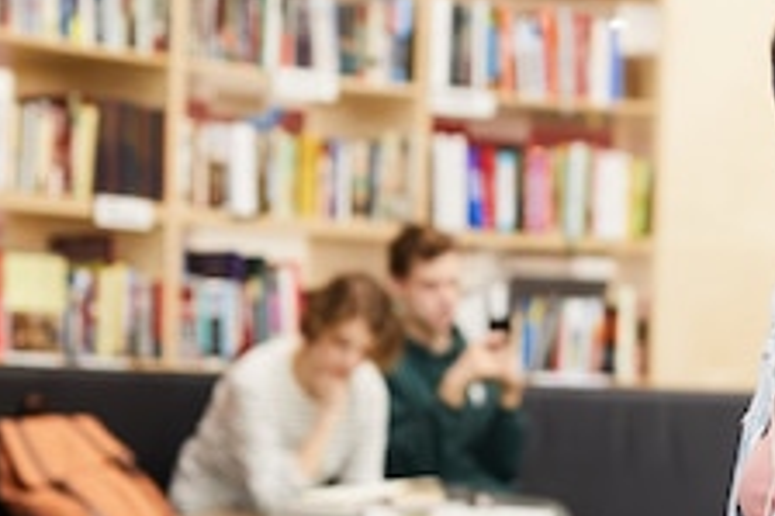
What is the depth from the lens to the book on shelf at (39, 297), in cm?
678.1
